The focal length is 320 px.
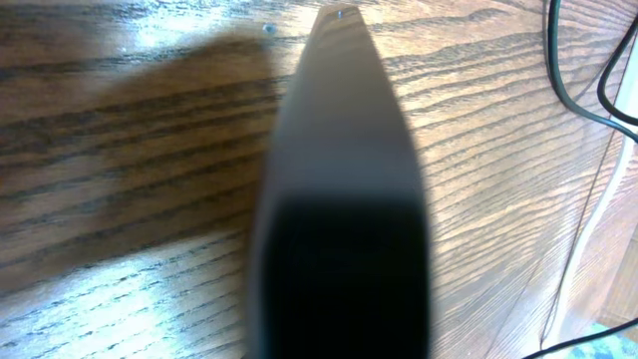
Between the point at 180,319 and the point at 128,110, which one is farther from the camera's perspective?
the point at 180,319

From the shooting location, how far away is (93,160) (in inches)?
3.01

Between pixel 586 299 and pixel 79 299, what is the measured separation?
742 mm

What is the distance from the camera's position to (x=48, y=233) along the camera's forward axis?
0.248ft

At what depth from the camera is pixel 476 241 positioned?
21.6 centimetres

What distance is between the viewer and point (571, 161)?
0.284 metres

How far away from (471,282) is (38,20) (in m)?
0.259

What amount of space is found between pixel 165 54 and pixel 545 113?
239 mm

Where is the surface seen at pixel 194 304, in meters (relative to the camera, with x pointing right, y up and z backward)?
(-0.041, -0.040, -0.105)

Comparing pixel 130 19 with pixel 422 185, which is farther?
pixel 422 185

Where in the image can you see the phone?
[339, 199]

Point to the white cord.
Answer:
[604, 199]

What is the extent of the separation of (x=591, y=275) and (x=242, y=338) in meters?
0.625

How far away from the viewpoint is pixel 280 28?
0.093 metres

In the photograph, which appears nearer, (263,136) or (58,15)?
(58,15)

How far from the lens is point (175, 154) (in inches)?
3.42

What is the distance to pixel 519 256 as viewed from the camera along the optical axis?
27.9 centimetres

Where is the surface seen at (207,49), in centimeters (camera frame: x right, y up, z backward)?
(-2.9, 3.4, -8.4)

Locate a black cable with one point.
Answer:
(556, 75)

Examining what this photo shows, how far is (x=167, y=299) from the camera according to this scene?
0.323ft
